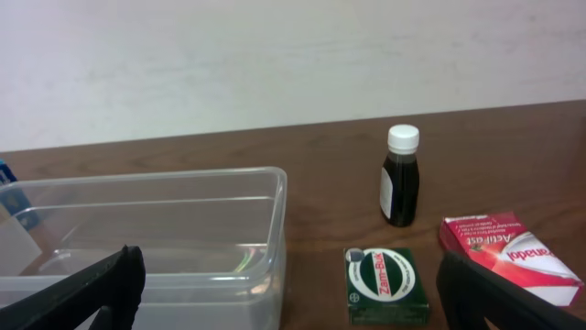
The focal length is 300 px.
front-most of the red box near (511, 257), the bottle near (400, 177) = red box
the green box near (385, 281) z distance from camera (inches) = 9.9
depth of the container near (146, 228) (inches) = 13.3
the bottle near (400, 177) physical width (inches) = 1.5
